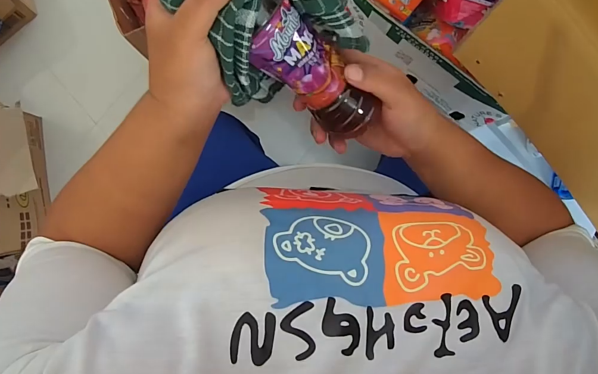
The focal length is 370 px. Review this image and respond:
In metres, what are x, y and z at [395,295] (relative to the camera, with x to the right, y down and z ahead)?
(0.057, 0.065, 0.205)

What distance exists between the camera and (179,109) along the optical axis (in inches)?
9.59

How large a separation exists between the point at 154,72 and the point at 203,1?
0.070 meters

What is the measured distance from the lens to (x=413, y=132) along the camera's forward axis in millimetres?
315

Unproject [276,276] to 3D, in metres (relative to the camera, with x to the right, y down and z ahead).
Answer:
(-0.012, 0.051, 0.204)

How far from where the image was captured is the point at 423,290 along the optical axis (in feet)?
0.670

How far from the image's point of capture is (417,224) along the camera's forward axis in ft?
0.781

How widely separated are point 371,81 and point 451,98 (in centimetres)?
31.1

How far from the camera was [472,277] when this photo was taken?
0.206m

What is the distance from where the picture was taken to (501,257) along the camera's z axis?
0.729ft

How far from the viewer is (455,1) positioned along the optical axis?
15.49 inches

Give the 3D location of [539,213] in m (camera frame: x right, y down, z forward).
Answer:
(0.258, 0.037, 0.331)

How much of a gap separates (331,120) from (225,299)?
17.2 centimetres

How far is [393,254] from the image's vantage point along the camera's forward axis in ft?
0.730

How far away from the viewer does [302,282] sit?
204 millimetres
